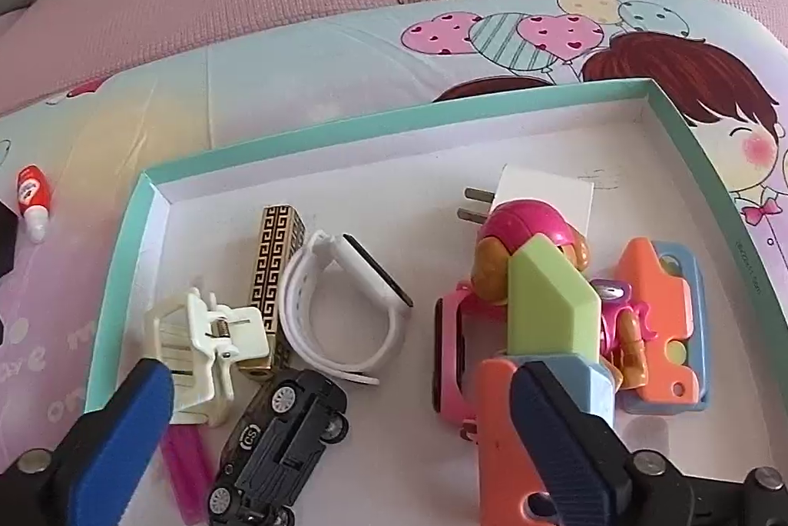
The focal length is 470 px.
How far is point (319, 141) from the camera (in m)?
0.242
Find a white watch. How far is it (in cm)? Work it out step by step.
Position in the image: (322, 250)
Edge pixels: (298, 355), (383, 270)
Size in pixels = √((383 − 298)² + (355 − 270)²) = 120 px
Physical size ≈ 4.7 cm
Depth = focal length × physical size ÷ size in pixels = 470 × 4.7 ÷ 120 = 18.4 cm
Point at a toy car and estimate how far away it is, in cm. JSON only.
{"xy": [271, 455], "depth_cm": 15.2}
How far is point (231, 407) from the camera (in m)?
0.189
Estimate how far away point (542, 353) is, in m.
0.127
